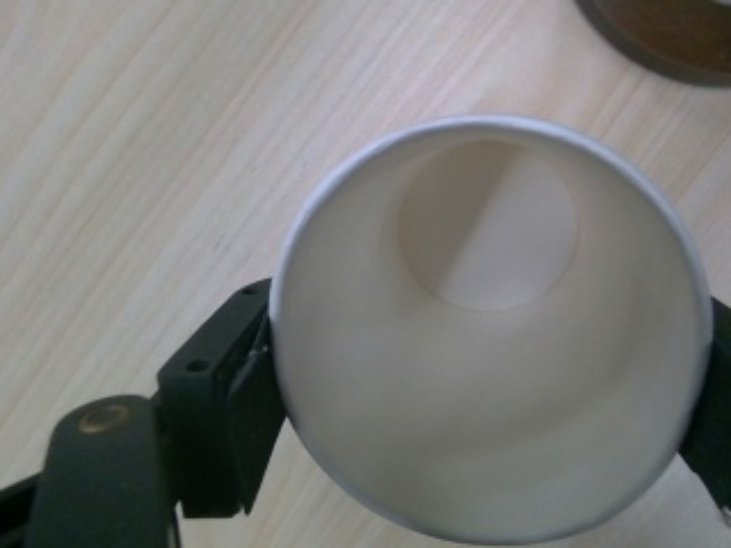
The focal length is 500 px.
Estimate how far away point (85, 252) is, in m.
0.171
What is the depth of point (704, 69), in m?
0.142
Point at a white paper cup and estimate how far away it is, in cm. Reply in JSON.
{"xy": [492, 304], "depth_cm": 14.0}
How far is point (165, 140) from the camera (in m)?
0.167
